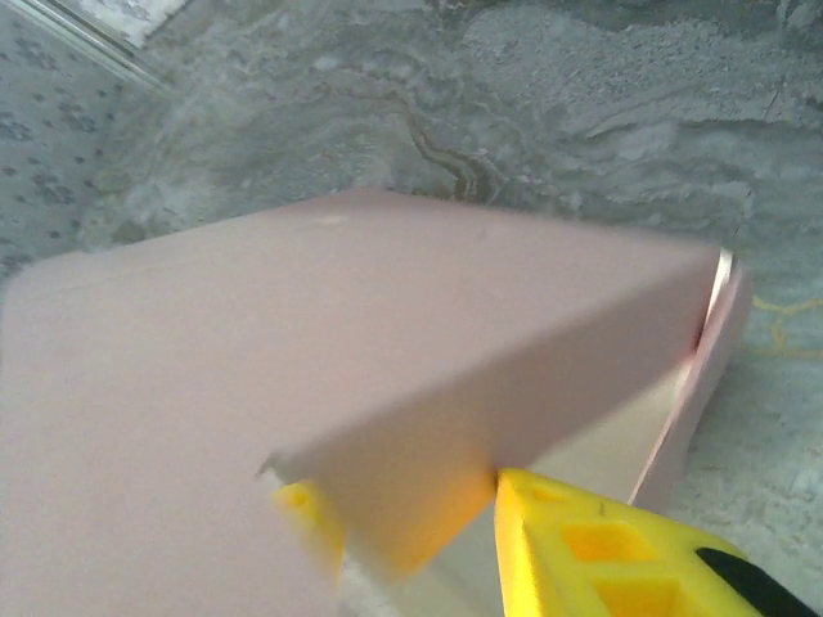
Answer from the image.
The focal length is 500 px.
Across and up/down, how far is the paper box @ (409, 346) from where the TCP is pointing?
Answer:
It needs 2mm to the left and 20mm up.
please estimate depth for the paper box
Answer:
Roughly 106mm from the viewpoint.
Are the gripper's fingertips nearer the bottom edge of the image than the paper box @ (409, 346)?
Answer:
Yes.
